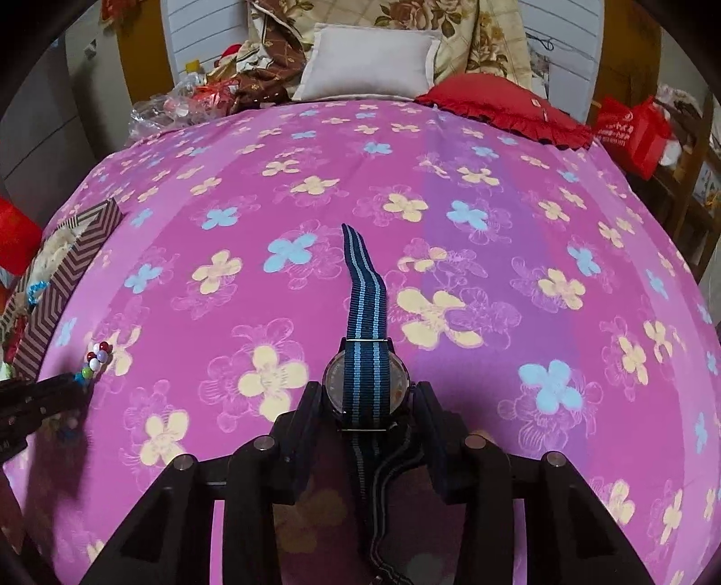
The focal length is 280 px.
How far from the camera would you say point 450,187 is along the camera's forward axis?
232 mm

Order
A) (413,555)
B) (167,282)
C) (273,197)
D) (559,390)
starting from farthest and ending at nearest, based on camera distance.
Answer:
(273,197)
(167,282)
(559,390)
(413,555)

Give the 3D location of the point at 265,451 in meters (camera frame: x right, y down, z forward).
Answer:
(-0.028, 0.038, 0.071)

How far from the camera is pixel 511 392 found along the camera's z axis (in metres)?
0.12

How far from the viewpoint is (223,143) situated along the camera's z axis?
35.3 cm

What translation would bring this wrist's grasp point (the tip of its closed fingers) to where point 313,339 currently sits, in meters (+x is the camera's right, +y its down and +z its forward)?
(-0.027, -0.026, 0.017)

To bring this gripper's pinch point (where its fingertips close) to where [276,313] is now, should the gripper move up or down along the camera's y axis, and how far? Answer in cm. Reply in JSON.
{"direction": "up", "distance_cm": 4.0}

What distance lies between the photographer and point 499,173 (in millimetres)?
258

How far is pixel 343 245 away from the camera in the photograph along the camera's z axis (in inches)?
7.35

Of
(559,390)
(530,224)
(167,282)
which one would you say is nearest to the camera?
(559,390)

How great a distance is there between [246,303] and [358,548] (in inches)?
5.82

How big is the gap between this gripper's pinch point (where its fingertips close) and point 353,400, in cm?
2.0

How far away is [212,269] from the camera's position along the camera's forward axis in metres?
0.18

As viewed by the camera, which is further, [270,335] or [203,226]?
[203,226]

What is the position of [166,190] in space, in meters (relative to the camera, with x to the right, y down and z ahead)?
(-0.265, -0.176, 0.277)

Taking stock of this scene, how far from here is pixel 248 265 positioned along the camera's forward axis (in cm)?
18.0

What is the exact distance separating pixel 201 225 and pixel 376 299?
18.5 cm

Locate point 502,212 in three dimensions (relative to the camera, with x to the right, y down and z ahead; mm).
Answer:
(125, -96, 212)

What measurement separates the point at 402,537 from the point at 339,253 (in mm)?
168

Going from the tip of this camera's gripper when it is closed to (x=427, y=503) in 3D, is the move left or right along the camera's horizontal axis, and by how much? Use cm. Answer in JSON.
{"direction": "right", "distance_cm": 2.7}

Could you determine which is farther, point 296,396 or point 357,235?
point 357,235

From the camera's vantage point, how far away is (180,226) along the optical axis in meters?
0.22

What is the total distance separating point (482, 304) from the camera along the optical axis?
15.6 cm

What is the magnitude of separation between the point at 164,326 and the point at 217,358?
0.06 meters

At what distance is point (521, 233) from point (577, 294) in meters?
0.07

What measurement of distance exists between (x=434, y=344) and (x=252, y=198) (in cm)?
21.1
